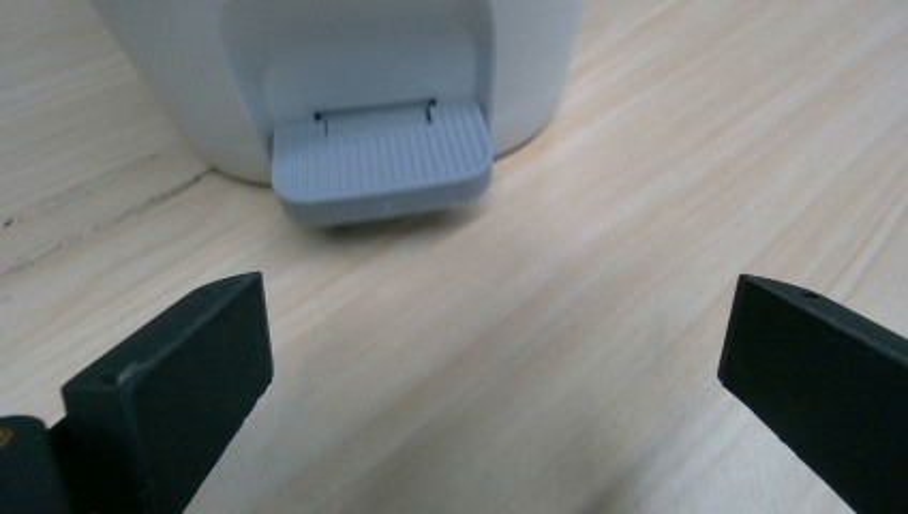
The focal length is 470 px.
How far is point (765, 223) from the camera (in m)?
0.164
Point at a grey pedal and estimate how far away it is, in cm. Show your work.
Position in the image: (382, 163)
Edge pixels: (274, 175), (491, 150)
Apparent size = √((491 − 274)² + (175 − 150)²) = 218 px
Actual size ≈ 6.6 cm
Distance from the camera = focal length × actual size ÷ apparent size = 470 × 6.6 ÷ 218 = 14.2 cm
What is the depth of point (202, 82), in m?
0.134
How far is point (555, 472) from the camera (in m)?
0.119
